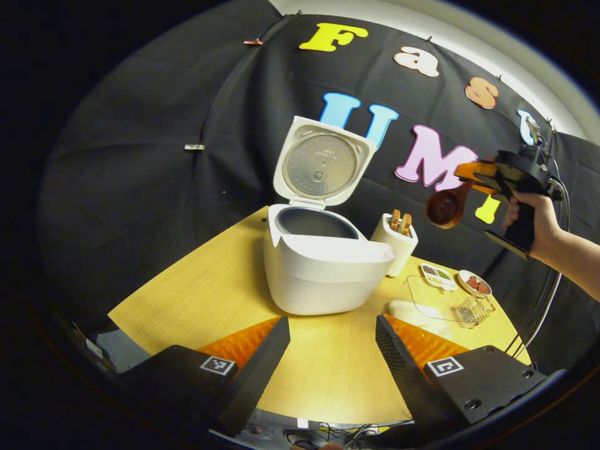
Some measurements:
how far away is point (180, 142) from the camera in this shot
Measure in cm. 66.3
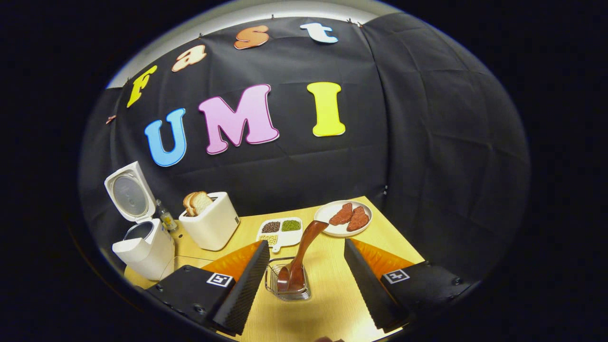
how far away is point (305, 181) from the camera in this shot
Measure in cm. 72.0
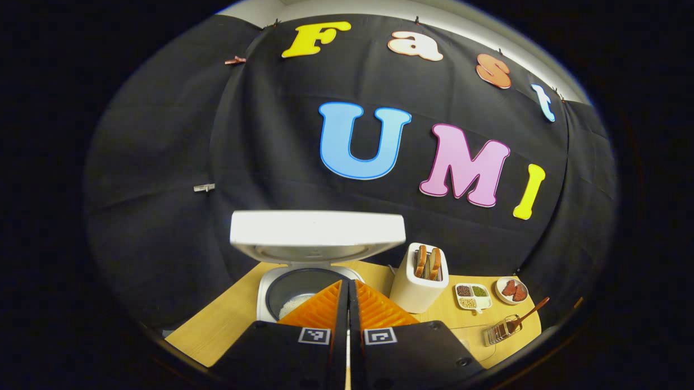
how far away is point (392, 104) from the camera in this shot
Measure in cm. 54.4
